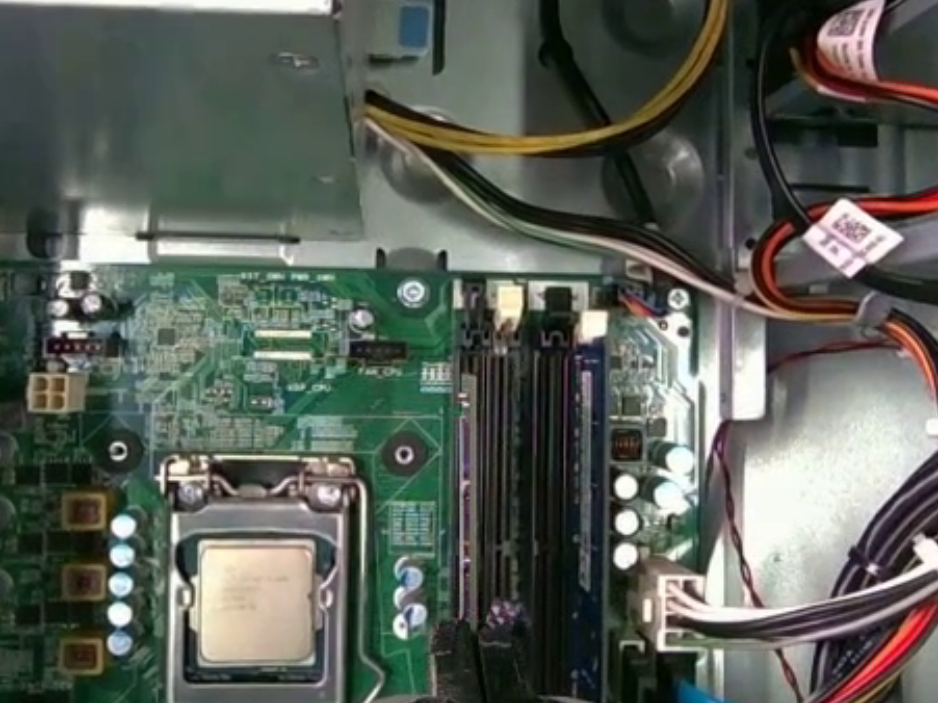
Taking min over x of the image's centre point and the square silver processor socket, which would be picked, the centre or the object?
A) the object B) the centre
A) the object
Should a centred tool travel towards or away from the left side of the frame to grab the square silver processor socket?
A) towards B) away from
A) towards
